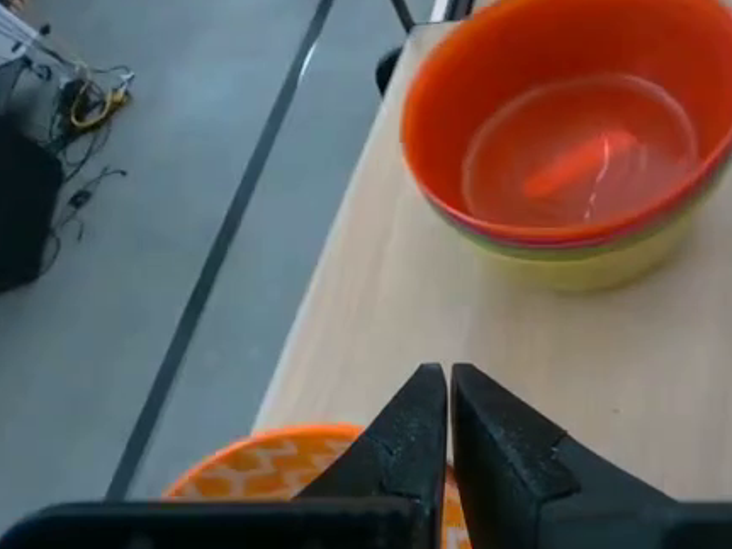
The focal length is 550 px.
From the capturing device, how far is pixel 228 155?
191.0cm

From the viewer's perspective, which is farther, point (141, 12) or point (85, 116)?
point (141, 12)

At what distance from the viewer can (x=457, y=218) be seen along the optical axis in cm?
18.7

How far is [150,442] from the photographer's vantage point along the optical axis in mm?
1491

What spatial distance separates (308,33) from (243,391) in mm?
1344

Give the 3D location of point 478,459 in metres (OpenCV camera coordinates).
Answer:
(0.016, 0.027, 0.078)

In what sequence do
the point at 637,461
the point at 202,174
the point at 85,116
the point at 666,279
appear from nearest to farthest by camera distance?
the point at 637,461 → the point at 666,279 → the point at 202,174 → the point at 85,116

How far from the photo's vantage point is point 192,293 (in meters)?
1.680

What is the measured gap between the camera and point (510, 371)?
219mm

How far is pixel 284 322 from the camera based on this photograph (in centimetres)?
148.4

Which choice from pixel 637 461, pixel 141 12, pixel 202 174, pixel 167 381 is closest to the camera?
pixel 637 461

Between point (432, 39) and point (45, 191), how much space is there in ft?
7.305

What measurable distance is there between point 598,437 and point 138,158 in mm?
2194

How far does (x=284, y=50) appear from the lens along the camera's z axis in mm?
2065

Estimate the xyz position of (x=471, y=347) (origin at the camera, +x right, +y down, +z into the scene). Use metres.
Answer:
(0.045, 0.031, 0.231)

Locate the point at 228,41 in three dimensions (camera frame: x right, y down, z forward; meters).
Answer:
(-0.545, -0.925, 2.246)

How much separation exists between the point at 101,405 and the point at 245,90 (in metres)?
1.176

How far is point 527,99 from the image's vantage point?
0.794 feet

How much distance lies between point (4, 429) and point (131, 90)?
1405 mm

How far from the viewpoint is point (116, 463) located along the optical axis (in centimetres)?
150.6

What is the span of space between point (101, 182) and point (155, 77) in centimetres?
53.1

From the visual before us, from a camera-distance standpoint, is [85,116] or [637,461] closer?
[637,461]

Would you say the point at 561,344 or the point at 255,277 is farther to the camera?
the point at 255,277
